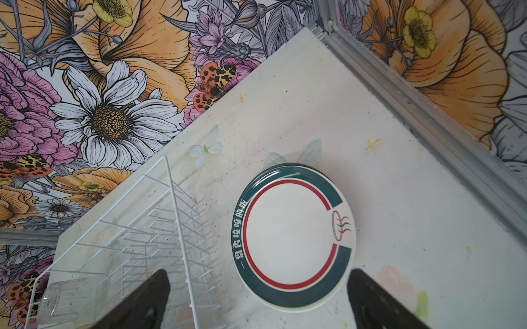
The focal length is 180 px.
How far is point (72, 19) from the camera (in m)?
0.320
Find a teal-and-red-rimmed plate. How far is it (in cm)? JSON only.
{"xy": [293, 238], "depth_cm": 25.8}
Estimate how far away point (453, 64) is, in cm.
22.8
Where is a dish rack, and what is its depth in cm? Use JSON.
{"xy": [127, 246], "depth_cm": 49.0}
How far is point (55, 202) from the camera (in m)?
0.631
